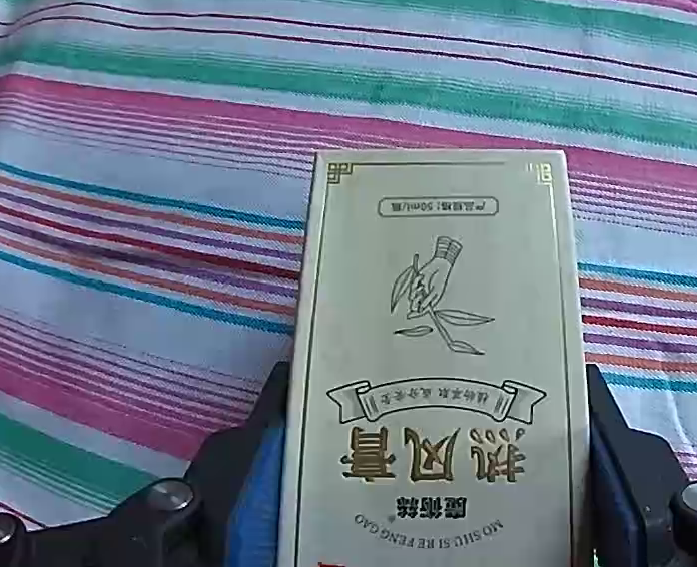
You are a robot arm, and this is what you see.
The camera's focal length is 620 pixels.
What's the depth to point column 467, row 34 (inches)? 7.6 inches.
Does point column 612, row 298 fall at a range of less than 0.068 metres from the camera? No.
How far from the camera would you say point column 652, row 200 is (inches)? 6.4 inches.
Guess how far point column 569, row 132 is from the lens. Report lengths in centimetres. 17.5 centimetres.
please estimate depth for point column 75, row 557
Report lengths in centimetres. 7.7 centimetres.
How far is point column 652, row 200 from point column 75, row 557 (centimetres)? 16.6 centimetres.
